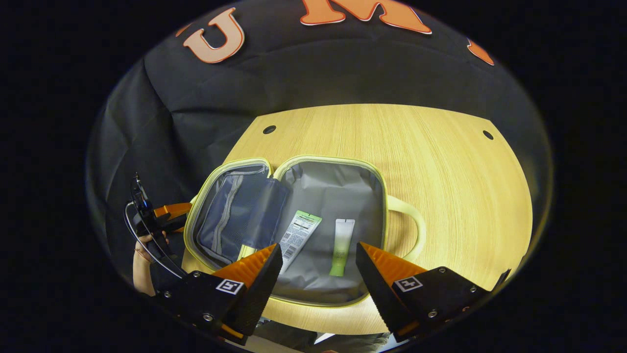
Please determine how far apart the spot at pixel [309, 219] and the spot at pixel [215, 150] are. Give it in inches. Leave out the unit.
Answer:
23.6
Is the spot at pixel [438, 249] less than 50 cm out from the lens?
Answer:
Yep
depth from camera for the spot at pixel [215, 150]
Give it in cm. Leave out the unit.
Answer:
60.9
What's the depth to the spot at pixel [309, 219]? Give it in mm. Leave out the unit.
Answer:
294
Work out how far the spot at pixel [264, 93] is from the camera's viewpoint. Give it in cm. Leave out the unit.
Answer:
47.3
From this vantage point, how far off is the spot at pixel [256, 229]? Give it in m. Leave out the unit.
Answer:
0.256
